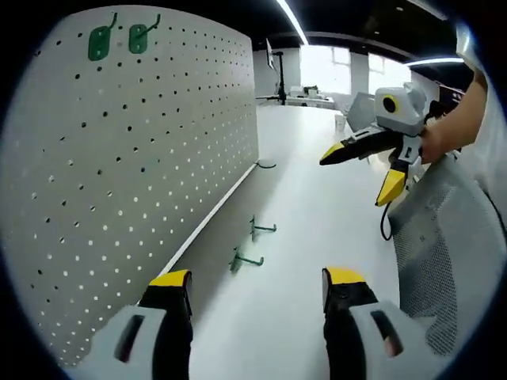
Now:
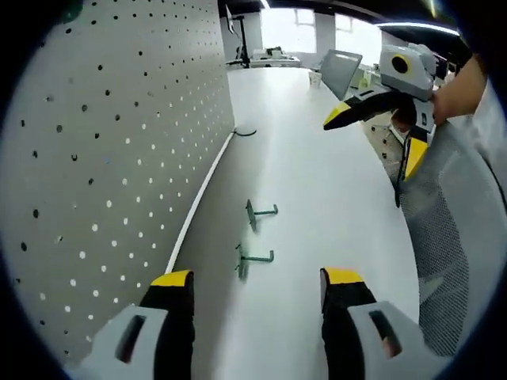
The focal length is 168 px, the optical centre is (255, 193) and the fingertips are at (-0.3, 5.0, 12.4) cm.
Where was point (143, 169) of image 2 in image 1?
[166, 183]
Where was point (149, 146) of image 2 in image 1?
[173, 166]
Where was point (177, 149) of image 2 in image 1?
[197, 173]
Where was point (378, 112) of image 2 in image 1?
[373, 151]
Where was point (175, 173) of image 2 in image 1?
[191, 193]
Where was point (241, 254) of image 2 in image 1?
[236, 254]
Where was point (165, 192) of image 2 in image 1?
[180, 205]
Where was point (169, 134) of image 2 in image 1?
[191, 161]
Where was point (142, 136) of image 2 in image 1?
[169, 158]
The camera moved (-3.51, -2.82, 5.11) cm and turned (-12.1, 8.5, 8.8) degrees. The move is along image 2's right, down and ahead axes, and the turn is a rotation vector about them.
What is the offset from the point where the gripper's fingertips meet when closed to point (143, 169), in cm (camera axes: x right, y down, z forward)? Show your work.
In image 1: (166, 183)
Lens distortion: too large to triangulate
Estimated depth ≈ 14.1 cm
Right of the camera ≈ -11.3 cm
Down from the camera ≈ -2.4 cm
From the fingertips = (right, down, depth) - fingertips = (-11.3, -2.4, 14.1) - (-0.3, 5.0, 12.4) = (-11.0, -7.4, 1.7) cm
Between the fingers? no
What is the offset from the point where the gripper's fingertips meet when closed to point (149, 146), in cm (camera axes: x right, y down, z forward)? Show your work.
In image 1: (173, 166)
Lens distortion: too large to triangulate
Estimated depth ≈ 14.3 cm
Right of the camera ≈ -10.9 cm
Down from the camera ≈ -4.9 cm
From the fingertips = (right, down, depth) - fingertips = (-10.9, -4.9, 14.3) - (-0.3, 5.0, 12.4) = (-10.6, -9.9, 1.9) cm
Between the fingers? no
